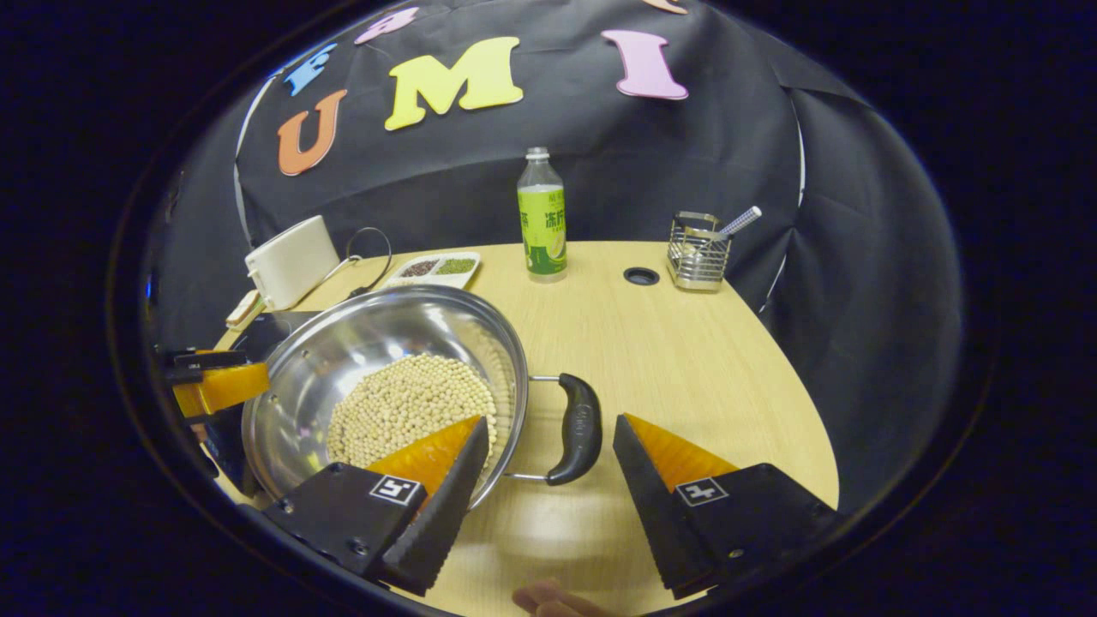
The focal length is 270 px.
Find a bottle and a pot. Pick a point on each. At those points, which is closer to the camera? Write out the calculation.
Bottle: pixel (538, 182), depth ≈ 31.8 cm
Pot: pixel (413, 320), depth ≈ 26.9 cm
Comparison: 26.9 < 31.8
Answer: pot
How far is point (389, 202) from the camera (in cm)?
56.8
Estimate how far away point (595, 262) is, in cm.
45.7
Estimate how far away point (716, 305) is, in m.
0.33
